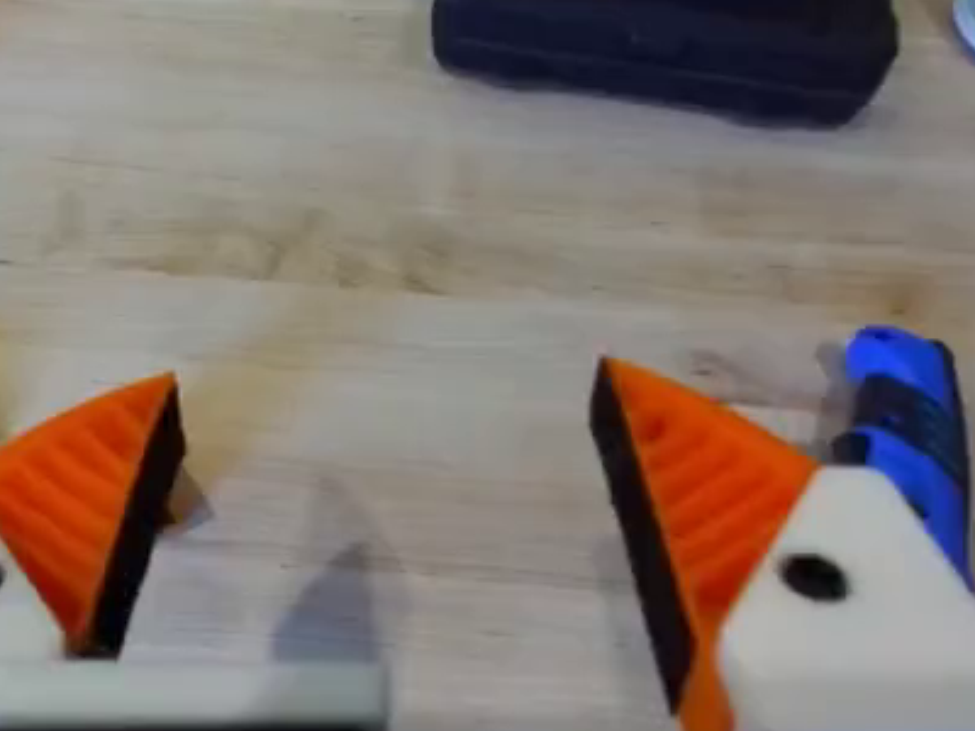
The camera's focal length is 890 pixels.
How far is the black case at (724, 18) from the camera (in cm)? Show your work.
Physical size ≈ 22.8 cm
Edge pixels: (432, 18), (893, 18)
Apparent size = 893 − 432 = 461 px
Distance from the camera = focal length × physical size ÷ apparent size = 890 × 22.8 ÷ 461 = 44.0 cm
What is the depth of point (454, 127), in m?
0.491
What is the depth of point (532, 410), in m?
0.421
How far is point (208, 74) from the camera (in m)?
0.510
